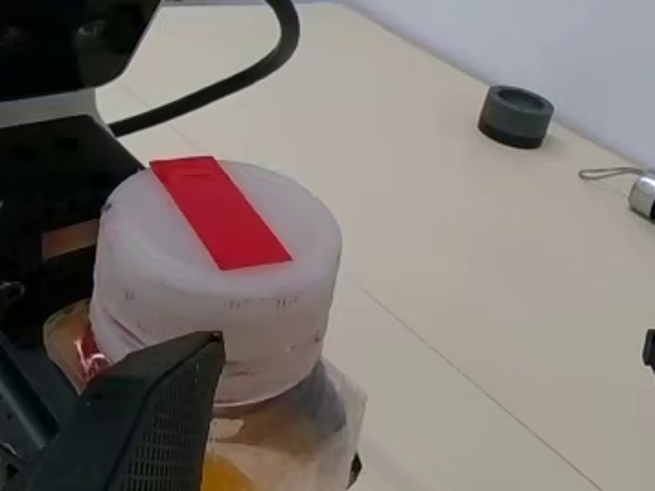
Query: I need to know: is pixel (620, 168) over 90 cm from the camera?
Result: no
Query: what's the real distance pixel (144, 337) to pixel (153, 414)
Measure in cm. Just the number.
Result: 4.8
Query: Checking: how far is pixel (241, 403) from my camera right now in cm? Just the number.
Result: 13.2
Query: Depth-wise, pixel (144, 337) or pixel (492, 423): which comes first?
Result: pixel (144, 337)
